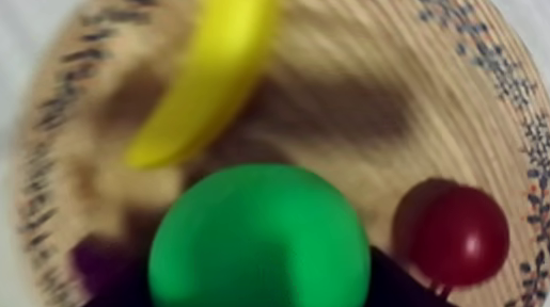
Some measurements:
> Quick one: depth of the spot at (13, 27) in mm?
222
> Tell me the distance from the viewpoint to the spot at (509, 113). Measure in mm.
195
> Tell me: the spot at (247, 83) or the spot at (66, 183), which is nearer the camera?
spot at (247, 83)
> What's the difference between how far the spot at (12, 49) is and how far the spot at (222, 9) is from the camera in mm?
54
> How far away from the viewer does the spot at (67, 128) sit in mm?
212
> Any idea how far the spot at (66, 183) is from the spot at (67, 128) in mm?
32
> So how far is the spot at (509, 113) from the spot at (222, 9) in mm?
155
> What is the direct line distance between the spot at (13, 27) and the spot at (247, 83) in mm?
171
